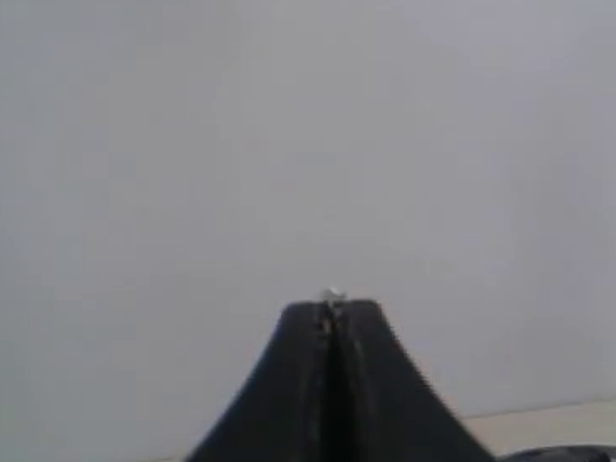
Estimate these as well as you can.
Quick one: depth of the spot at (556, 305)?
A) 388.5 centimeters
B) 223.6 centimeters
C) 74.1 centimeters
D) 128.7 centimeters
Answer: C
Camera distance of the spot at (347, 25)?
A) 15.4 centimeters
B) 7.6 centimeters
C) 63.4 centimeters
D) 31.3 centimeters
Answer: C
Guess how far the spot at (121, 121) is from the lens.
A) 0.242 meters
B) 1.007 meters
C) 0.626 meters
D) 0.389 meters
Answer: C
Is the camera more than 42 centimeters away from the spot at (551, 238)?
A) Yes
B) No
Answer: A
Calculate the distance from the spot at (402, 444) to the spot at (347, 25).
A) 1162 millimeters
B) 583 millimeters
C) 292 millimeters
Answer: B
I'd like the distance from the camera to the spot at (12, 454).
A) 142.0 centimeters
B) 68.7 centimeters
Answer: B
